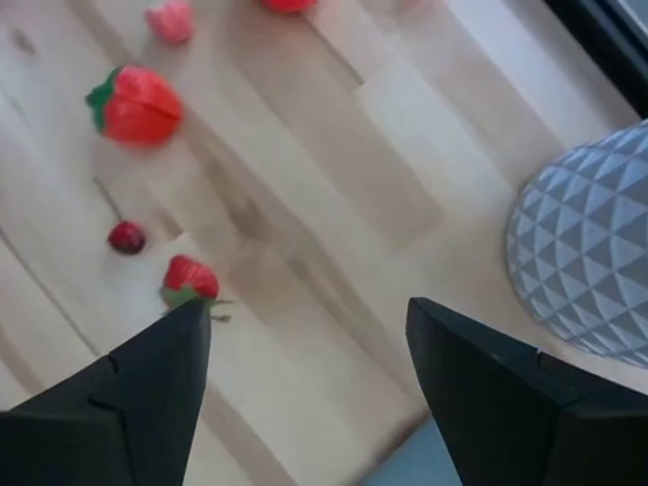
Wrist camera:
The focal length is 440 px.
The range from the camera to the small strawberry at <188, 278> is 9.2 inches.
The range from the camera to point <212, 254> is 10.3 inches.
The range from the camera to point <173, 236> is 10.2 inches.
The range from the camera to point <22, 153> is 9.7 inches.
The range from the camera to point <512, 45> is 11.6 inches.
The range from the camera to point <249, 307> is 10.3 inches.
